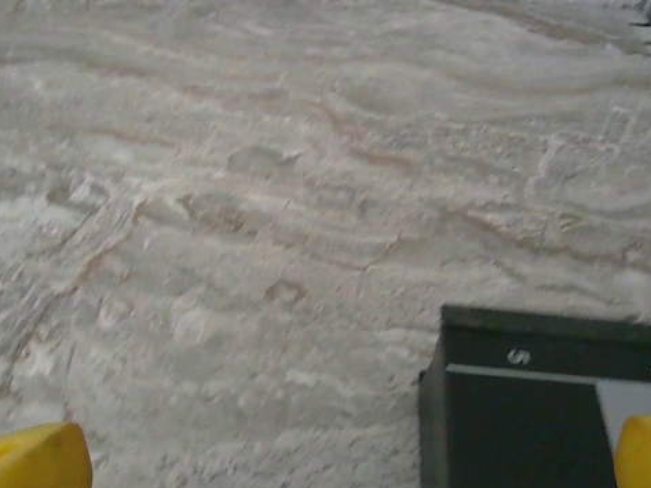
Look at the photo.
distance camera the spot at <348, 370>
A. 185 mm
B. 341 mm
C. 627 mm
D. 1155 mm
A
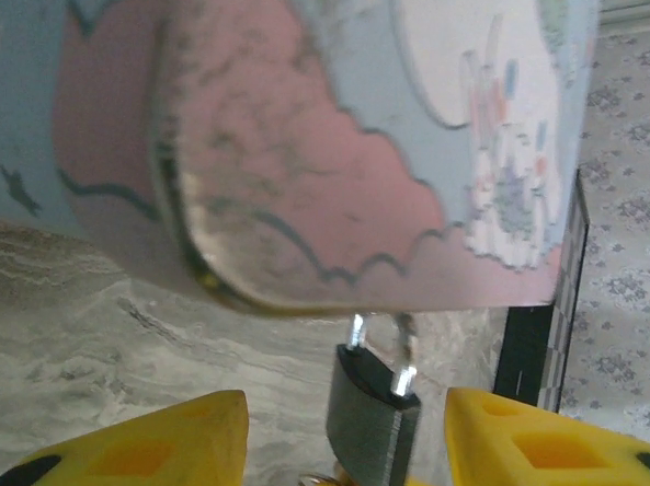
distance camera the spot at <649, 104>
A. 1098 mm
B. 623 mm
B
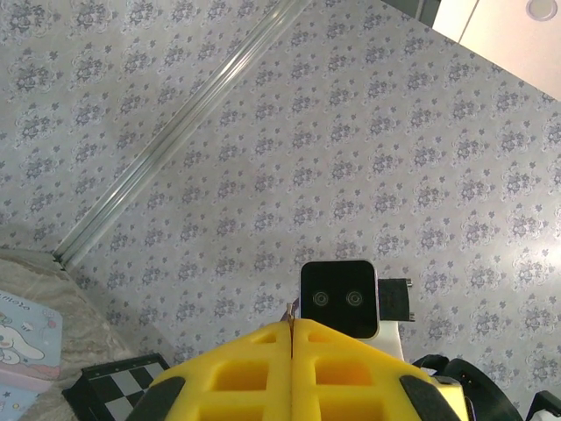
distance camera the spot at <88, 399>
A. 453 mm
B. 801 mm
A
